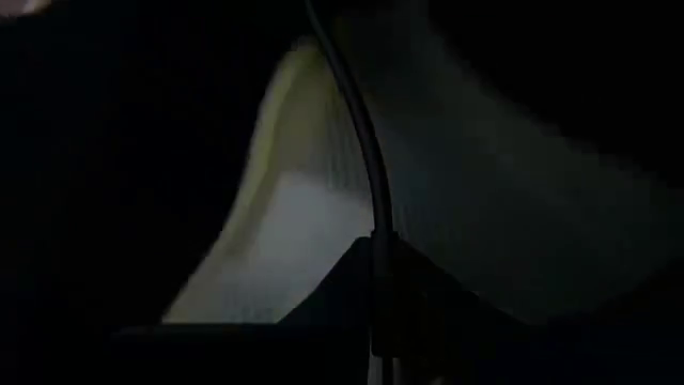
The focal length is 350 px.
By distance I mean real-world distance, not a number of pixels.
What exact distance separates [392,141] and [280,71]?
0.203ft

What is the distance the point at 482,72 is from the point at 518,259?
0.079 m

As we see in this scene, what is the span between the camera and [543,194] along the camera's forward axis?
0.424 ft

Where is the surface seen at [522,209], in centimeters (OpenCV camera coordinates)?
(6.6, 0.6, 12.9)

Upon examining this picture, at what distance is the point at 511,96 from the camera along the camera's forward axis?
0.474 feet

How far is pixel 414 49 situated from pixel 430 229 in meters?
0.079

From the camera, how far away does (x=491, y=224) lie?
12.7cm

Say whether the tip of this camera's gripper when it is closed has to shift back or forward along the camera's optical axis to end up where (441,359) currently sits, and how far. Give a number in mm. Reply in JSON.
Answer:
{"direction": "back", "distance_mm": 51}

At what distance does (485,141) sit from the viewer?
139 mm

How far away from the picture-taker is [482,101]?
0.144 m

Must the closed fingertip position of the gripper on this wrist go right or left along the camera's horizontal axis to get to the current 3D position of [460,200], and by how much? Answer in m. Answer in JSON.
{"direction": "right", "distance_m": 0.033}

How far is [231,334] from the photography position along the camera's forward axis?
1.37 inches

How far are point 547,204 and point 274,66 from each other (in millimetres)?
127

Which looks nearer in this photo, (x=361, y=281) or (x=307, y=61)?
(x=361, y=281)

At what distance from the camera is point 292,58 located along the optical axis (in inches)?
6.18

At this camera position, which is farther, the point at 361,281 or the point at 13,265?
the point at 13,265

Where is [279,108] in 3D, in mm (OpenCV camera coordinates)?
(-30, -39, 159)

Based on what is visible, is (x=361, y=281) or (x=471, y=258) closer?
(x=361, y=281)

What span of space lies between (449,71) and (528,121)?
39 mm

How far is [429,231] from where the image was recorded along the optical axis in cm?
12.8

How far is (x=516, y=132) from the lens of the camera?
139mm

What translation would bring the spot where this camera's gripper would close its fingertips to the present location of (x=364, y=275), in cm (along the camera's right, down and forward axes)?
(-0.6, 0.0, -3.1)

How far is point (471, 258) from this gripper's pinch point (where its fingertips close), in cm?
3.7

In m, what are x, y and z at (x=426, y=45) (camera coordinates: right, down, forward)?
(0.036, -0.065, 0.151)
